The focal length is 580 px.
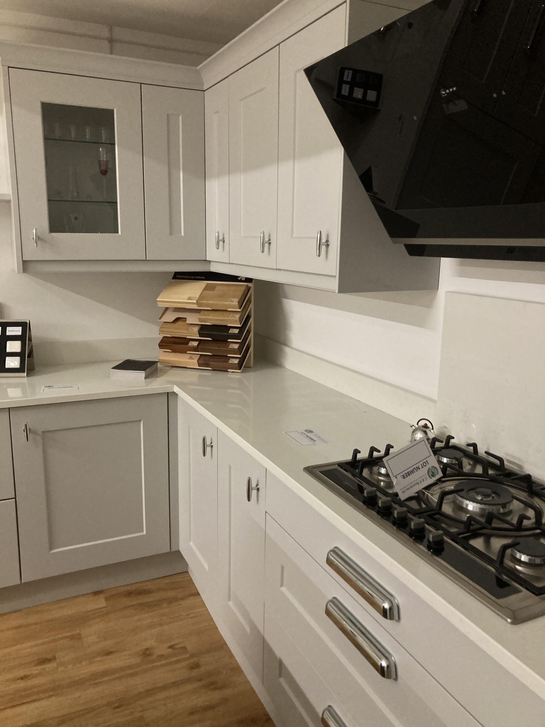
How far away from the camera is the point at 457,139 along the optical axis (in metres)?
1.19

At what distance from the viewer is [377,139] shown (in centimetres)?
138

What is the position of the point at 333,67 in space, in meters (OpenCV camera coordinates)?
(0.15, -0.70, 1.39)

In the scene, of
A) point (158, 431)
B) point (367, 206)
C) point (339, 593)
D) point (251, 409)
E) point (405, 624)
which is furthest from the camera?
point (158, 431)

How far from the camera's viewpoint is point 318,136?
1643 mm

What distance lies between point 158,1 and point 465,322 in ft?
5.55

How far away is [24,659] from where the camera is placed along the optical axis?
205 centimetres

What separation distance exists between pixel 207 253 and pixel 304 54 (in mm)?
1037

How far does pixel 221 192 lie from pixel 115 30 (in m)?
0.91

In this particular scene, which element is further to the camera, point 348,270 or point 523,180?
point 348,270

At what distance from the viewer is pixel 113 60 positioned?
227cm

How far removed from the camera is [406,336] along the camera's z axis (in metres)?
1.85

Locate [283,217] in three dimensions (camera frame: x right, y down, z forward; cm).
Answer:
(4, -47, 188)

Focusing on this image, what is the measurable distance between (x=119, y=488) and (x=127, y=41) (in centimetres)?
193

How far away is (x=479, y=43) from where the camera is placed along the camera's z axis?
105 cm

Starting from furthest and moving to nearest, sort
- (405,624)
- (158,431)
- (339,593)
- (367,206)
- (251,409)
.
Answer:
1. (158,431)
2. (251,409)
3. (367,206)
4. (339,593)
5. (405,624)

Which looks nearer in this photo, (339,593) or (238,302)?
(339,593)

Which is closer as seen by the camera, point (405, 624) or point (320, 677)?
point (405, 624)

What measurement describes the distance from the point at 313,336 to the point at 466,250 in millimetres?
996

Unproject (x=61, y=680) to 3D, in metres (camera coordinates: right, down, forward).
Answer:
(-0.70, 1.06, 1.95)

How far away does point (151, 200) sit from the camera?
2.41 meters

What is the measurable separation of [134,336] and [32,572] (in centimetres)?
115

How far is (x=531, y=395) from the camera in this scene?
4.54ft
